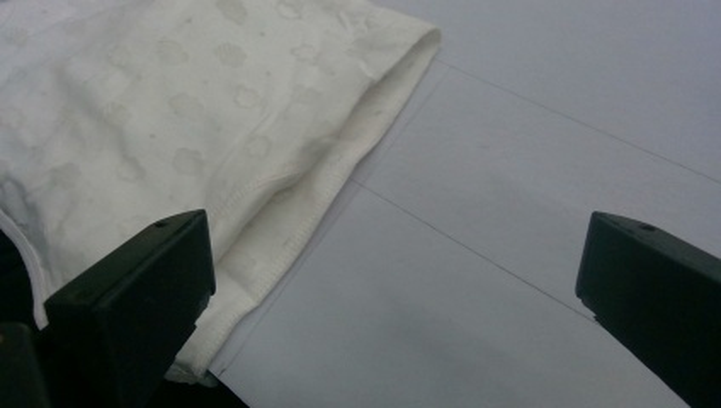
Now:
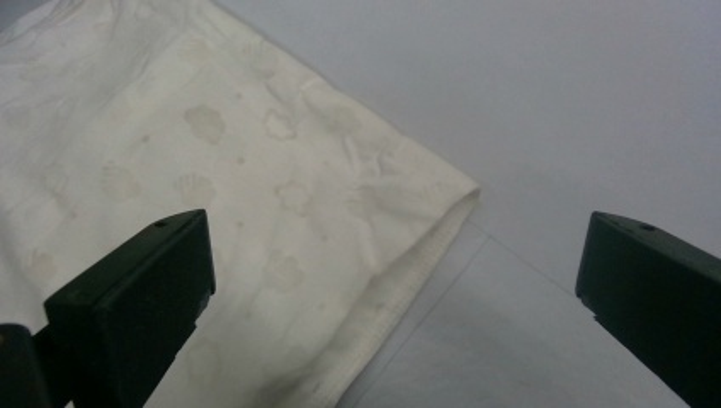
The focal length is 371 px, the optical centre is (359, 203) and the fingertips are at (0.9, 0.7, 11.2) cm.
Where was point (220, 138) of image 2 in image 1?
[244, 20]
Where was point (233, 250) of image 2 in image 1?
[266, 88]
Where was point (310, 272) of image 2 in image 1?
[325, 93]
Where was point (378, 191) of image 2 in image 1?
[368, 39]
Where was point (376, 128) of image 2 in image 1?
[361, 3]
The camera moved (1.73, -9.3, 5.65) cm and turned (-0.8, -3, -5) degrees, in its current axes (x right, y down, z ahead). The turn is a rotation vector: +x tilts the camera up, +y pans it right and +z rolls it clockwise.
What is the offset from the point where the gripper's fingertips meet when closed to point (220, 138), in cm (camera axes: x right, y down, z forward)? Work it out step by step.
Match in image 1: (244, 20)
Lens distortion: small
Without the rotation = (244, 20) rotated by (0.8, 3, 5) degrees = (281, 8)
Parallax in y = 8 − 138 = -130 px
Pixels from centre = 8 − 203 = -195 px
Depth = (focal length × move down − pixels from centre × move ahead) / parallax = (371 × (-9.3) − (-195) × 5.65) / (-130) = (-3450.3 − (-1101.75)) / (-130) = -2348.55 / (-130) = 18.1 cm
Right of the camera = (x − centre x) × depth / focal length = (220 − 359) × 18.1 / 371 = -6.8 cm
Down from the camera = (y − centre y) × depth / focal length = (138 − 203) × 18.1 / 371 = -3.2 cm
From the fingertips = (right, down, depth) − fingertips = (-6.8, -3.2, 18.1) − (0.9, 0.7, 11.2) = (-7.7, -3.9, 6.9) cm
Between the fingers? no
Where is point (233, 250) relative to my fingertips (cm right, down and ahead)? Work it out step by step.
Match in image 1: (266, 88)
Lens distortion: small
Without the rotation = (266, 88) rotated by (0.8, 3, 5) degrees = (296, 77)
Parallax in y = 77 − 250 = -173 px
Pixels from centre = 77 − 203 = -126 px
Depth = (focal length × move down − pixels from centre × move ahead) / parallax = (371 × (-9.3) − (-126) × 5.65) / (-173) = (-3450.3 − (-711.9)) / (-173) = -2738.4 / (-173) = 15.8 cm
Right of the camera = (x − centre x) × depth / focal length = (233 − 359) × 15.8 / 371 = -5.4 cm
Down from the camera = (y − centre y) × depth / focal length = (250 − 203) × 15.8 / 371 = 2.0 cm
From the fingertips = (right, down, depth) − fingertips = (-5.4, 2.0, 15.8) − (0.9, 0.7, 11.2) = (-6.3, 1.3, 4.6) cm
Between the fingers? no
